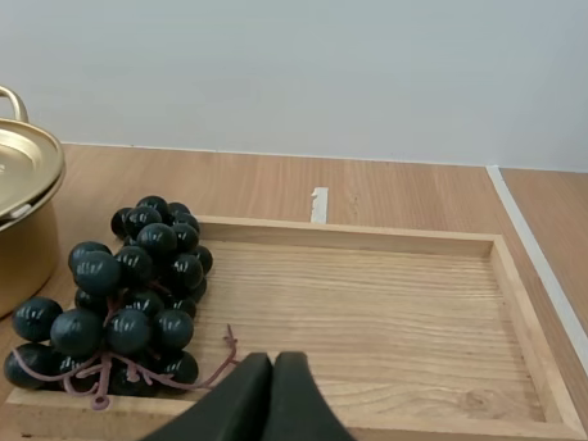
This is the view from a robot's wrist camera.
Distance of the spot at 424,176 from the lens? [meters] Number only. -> 0.458
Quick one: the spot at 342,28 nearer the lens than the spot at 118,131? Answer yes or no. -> yes
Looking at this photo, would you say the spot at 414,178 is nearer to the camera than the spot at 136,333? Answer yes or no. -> no
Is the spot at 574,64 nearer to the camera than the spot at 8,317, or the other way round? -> spot at 8,317
